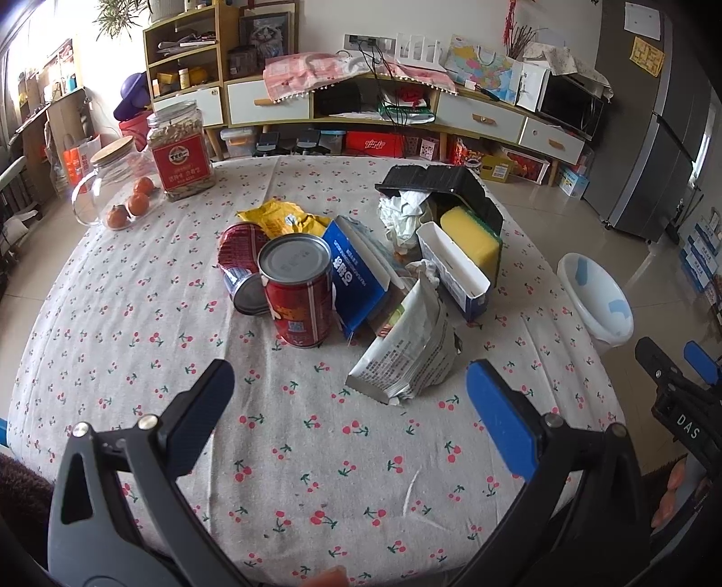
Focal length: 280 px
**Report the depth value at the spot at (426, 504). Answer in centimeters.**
14.7 cm

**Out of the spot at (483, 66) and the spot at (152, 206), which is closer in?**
the spot at (152, 206)

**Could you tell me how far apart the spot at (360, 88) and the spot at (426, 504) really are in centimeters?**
143.2 cm

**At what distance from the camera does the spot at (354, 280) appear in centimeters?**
21.6 cm

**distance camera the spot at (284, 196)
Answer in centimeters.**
38.6 cm

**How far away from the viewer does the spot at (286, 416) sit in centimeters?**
19.1 cm

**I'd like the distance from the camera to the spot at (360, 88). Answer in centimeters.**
108.1 cm

